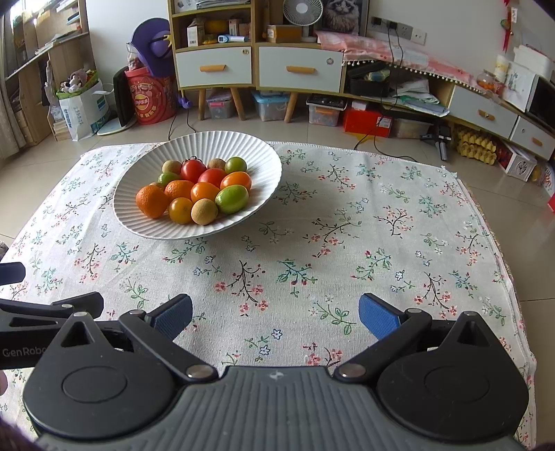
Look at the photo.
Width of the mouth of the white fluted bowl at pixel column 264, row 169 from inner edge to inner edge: 19.5 centimeters
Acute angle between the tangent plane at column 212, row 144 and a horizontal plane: 28 degrees
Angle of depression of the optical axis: 47 degrees
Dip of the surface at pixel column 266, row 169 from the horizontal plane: 30 degrees
